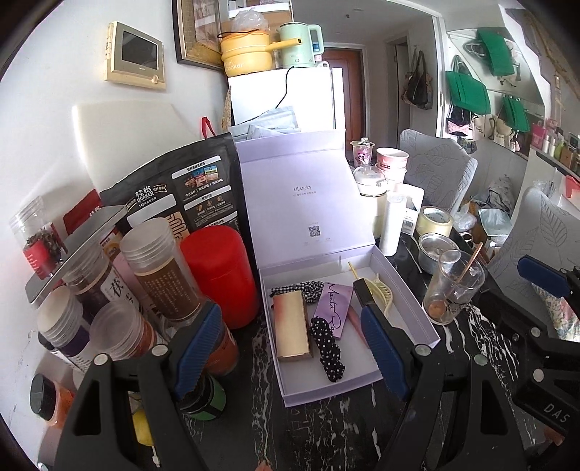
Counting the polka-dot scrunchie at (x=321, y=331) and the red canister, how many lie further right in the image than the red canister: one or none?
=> One.
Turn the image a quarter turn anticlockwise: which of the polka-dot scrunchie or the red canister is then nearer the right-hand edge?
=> The polka-dot scrunchie.
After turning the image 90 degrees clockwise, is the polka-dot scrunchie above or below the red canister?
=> Below.
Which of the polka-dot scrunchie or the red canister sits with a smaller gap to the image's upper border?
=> The red canister.
